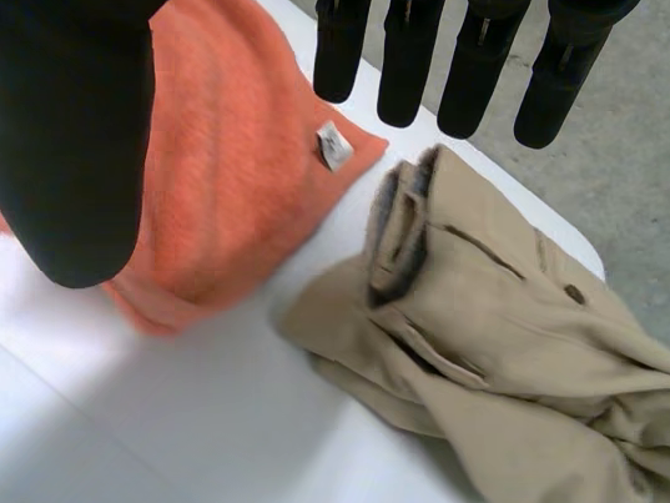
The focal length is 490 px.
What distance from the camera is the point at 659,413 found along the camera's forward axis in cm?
23.5

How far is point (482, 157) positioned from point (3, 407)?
1.851 feet

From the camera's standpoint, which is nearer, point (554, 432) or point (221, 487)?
point (221, 487)

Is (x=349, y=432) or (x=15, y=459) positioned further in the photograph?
(x=349, y=432)

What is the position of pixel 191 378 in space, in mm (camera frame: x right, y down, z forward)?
(-62, 55, 213)

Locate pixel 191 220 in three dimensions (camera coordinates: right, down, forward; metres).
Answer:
(-0.075, -0.016, 0.256)

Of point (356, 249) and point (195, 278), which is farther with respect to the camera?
point (356, 249)

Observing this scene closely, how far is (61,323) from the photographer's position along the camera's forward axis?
7.81 inches

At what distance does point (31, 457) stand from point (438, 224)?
0.18 meters

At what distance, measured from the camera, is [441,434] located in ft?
0.78

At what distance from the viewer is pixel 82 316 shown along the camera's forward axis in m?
0.20

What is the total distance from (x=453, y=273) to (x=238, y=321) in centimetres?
10.9

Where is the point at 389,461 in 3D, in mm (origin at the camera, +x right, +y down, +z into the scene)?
(27, 102, 239)

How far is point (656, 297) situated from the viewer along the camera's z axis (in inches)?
24.96

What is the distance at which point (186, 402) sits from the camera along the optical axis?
205 mm

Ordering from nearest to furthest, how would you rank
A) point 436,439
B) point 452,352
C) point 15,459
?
point 15,459, point 452,352, point 436,439

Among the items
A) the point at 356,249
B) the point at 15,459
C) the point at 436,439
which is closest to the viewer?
the point at 15,459

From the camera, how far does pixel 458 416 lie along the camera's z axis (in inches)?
8.62

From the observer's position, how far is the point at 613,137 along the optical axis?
56.5 cm

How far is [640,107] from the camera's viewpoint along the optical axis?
54.1 centimetres

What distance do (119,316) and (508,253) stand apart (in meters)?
0.18

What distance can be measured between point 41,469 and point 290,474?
0.308 feet

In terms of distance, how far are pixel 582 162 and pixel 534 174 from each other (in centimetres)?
5.5
